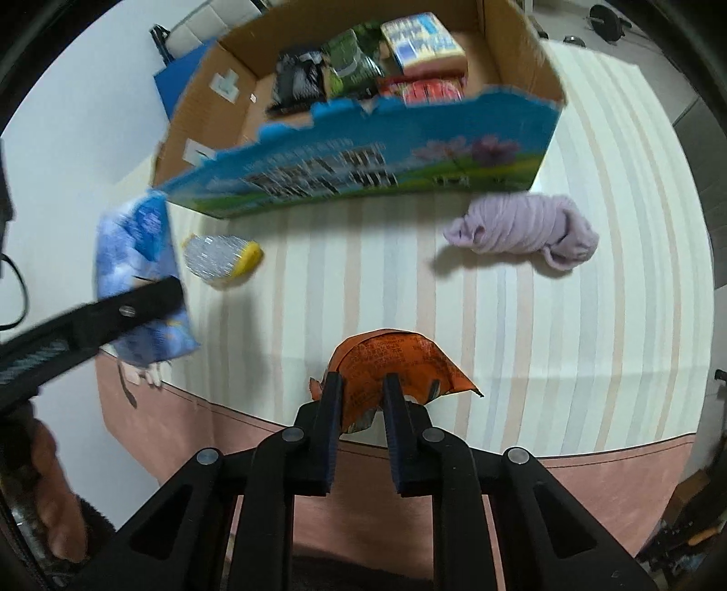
What is the true 3D distance from the spot at pixel (x=281, y=267) to the spot at pixel (x=562, y=477) (centimeters)?

33.1 centimetres

How do the spot at pixel (x=403, y=453) and the spot at pixel (x=306, y=254) compare, which is closer to the camera?

the spot at pixel (x=403, y=453)

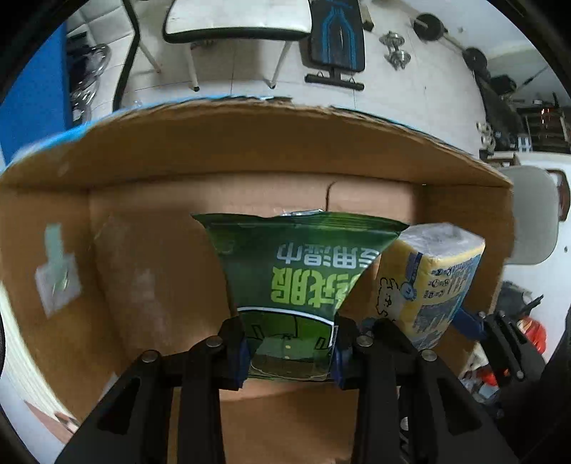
What is the true 3D distance from the spot at pixel (x=257, y=280) to the spot at pixel (x=266, y=297) (centimeters)?

0.7 centimetres

How do the spot at pixel (x=257, y=280) and the spot at pixel (x=160, y=235) compare, which is closer to the camera?

the spot at pixel (x=257, y=280)

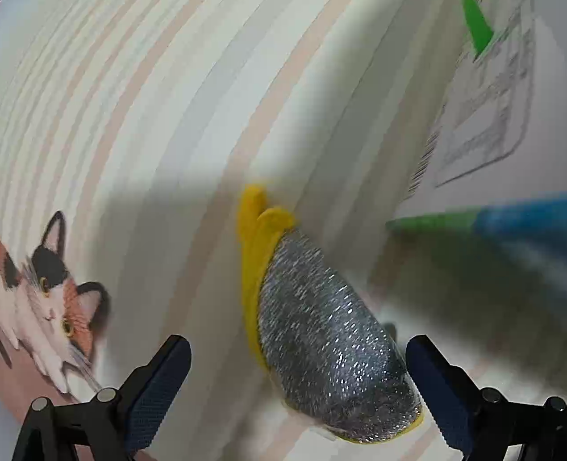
What is the true 3D distance from the spot at pixel (x=305, y=335) to the spot at pixel (x=385, y=266) (centimeters)?

4.1 centimetres

